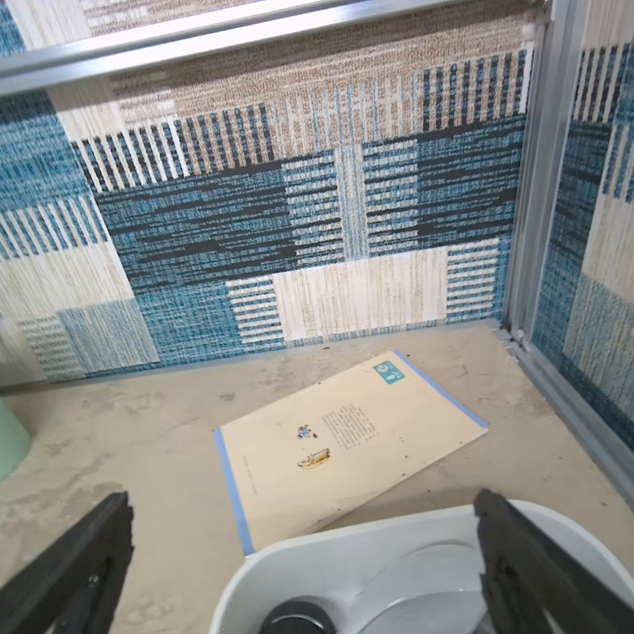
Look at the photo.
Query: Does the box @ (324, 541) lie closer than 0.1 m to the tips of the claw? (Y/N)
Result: N
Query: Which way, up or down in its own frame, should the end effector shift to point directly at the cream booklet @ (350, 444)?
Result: It's down in the gripper's frame.
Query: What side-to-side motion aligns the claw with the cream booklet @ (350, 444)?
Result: From here, 1.9 in right.
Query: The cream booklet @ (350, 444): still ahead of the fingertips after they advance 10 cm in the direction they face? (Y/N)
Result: Y
